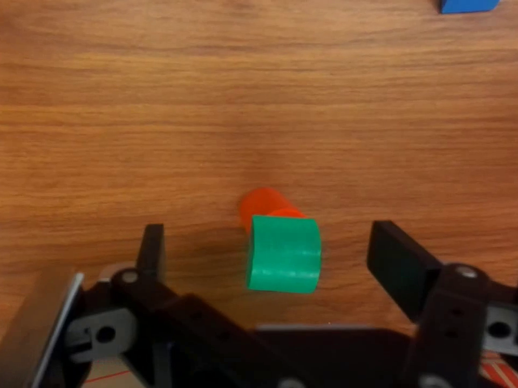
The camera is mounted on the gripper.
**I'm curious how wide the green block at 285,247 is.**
Roughly 2.9 cm.

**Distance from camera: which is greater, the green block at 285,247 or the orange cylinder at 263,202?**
The orange cylinder is farther.

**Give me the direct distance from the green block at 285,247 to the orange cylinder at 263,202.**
Somewhere around 5.8 cm.

